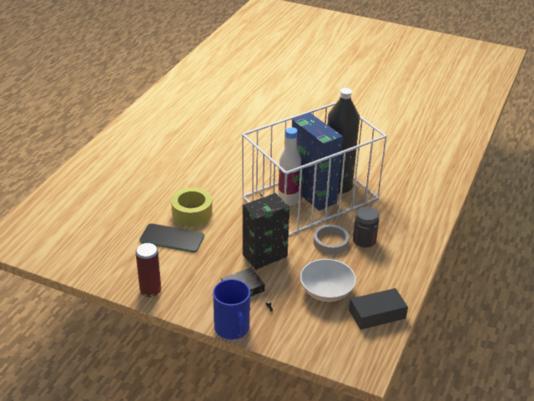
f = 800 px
### Compute the depth of the bowl located at (328,280) in camera coordinates.
a. 2.00 metres b. 3.58 metres
a

### depth from camera for the box located at (378,308)
a. 1.87 metres b. 4.11 metres c. 19.79 metres d. 9.02 metres
a

### Find the depth of pixel (163,399).
a. 1.53 metres b. 0.60 metres c. 2.45 metres d. 0.96 metres
c

### Pixel (270,191) is how far from the camera?
a. 4.12 metres b. 2.29 metres c. 7.40 metres
b

